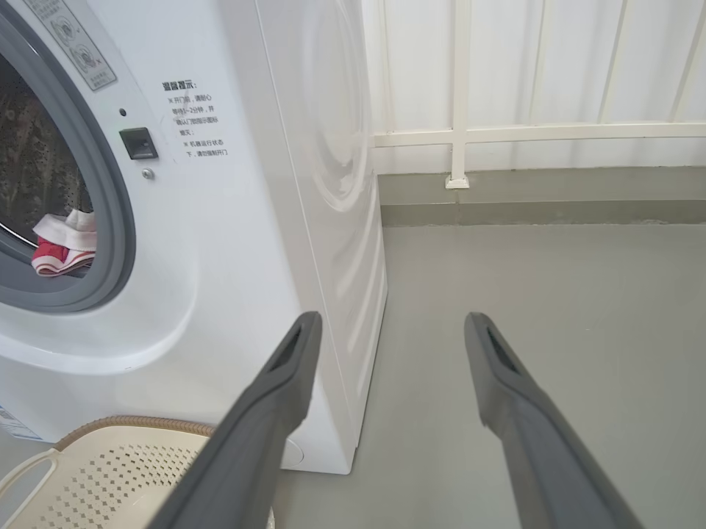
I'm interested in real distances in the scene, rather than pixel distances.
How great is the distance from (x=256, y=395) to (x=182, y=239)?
0.270 m

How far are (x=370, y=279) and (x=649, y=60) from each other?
95.4 cm

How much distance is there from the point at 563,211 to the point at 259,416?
1064mm

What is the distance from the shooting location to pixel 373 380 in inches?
24.57

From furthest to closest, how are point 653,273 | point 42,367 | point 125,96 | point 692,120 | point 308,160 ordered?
point 692,120 → point 653,273 → point 42,367 → point 308,160 → point 125,96

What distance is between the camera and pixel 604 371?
0.562 m

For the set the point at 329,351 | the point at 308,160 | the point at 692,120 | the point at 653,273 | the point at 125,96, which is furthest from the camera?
the point at 692,120

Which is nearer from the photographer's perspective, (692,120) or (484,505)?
(484,505)

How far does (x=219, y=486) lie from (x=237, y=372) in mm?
343

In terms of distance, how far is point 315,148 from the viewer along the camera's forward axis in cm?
33.9

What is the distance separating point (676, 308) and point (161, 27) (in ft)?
2.897

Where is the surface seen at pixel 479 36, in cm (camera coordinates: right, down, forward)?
(32.7, -59.2, 90.2)

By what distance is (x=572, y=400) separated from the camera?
0.530 meters

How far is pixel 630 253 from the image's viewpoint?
805 mm

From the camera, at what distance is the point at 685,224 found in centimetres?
86.1

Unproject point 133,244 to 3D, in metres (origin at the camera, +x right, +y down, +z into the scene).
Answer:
(-0.193, -0.018, 0.332)

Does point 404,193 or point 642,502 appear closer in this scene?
point 642,502

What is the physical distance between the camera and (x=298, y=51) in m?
0.293

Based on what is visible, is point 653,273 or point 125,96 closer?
point 125,96

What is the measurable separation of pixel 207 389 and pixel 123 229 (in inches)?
7.50

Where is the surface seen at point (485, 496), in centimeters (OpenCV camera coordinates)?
(16.8, 29.5, 44.3)

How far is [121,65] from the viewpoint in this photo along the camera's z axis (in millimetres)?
239

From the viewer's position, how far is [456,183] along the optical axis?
104.6 centimetres
